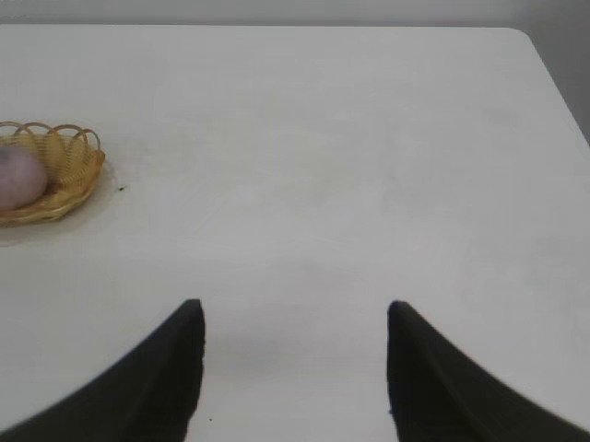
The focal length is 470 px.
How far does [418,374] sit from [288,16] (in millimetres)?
656

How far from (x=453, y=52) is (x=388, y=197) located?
10.66 inches

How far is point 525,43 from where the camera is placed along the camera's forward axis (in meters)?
0.614

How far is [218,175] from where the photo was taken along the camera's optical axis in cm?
46.2

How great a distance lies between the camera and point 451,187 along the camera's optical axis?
45.0cm

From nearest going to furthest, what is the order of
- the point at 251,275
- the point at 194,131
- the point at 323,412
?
the point at 323,412
the point at 251,275
the point at 194,131

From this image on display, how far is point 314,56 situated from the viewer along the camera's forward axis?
595 millimetres

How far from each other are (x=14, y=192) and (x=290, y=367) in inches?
11.11

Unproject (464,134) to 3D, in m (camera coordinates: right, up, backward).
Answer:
(0.174, 0.080, -0.498)

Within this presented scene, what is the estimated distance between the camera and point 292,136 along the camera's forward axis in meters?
0.495

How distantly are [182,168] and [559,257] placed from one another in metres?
0.349

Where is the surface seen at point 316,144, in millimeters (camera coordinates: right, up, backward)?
(19, 70, -489)

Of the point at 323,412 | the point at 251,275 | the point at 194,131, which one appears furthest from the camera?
the point at 194,131

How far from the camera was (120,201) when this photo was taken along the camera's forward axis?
441 mm

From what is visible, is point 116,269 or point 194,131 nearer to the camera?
point 116,269

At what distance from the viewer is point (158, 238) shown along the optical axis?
1.358 ft

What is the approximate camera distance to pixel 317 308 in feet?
1.204

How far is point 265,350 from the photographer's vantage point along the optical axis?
346 mm

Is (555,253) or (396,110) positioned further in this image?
(396,110)

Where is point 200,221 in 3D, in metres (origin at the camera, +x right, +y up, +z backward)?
(-0.088, -0.009, -0.426)

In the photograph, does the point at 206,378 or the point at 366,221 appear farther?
the point at 366,221

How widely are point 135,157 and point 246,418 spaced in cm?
28.2

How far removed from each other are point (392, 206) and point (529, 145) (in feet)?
0.565
